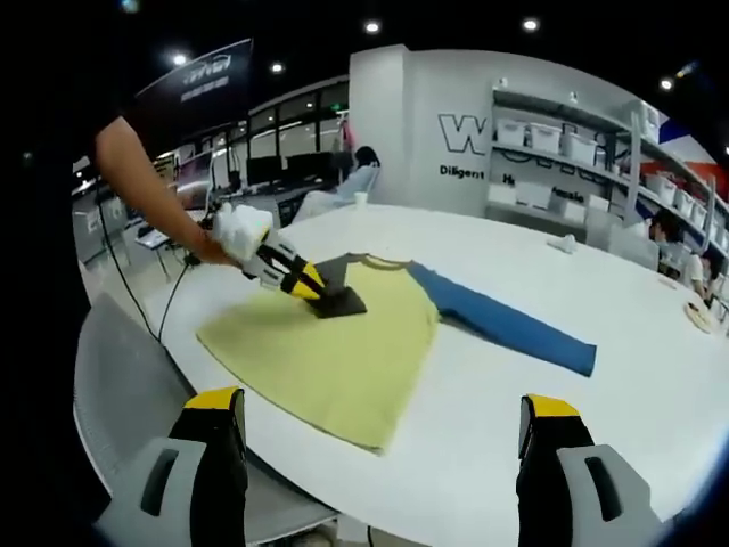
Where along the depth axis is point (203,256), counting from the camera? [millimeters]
311 millimeters
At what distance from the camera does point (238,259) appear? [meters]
0.298 meters
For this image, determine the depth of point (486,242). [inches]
29.6 inches
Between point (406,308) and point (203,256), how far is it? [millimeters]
357 millimeters
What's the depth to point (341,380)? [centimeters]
28.3 centimeters
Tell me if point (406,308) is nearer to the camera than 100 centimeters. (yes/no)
yes
